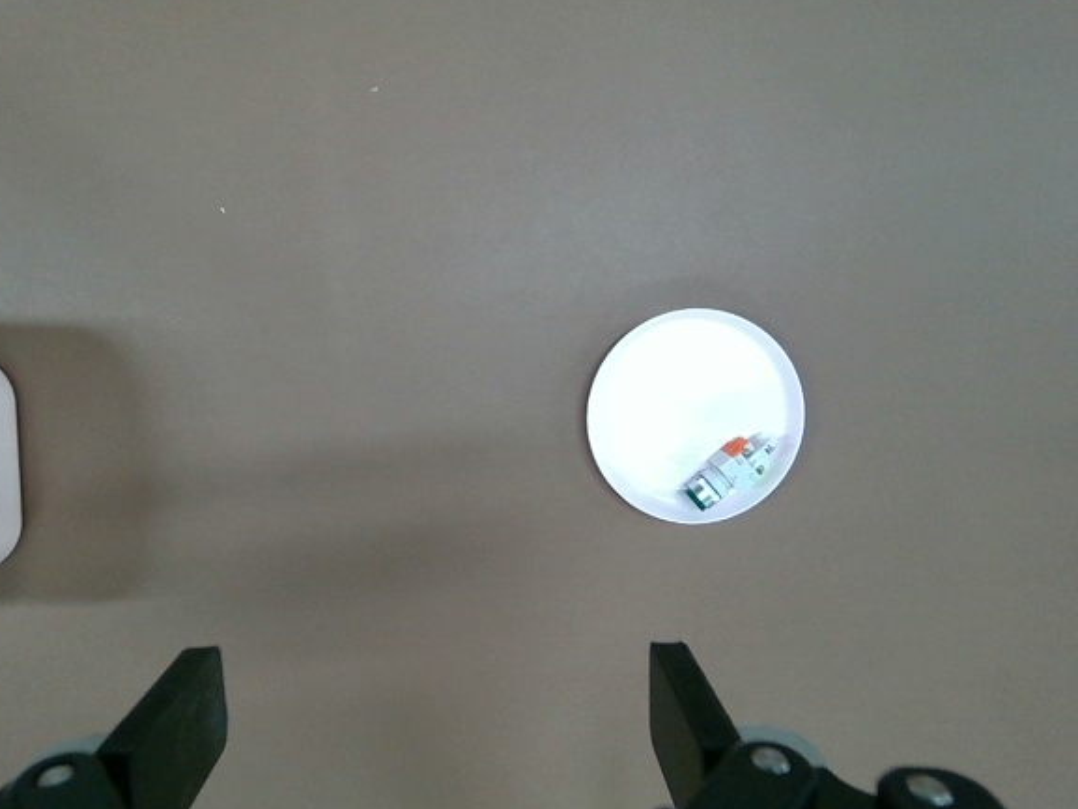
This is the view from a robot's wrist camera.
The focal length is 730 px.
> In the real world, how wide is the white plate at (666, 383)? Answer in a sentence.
I'd estimate 188 millimeters.
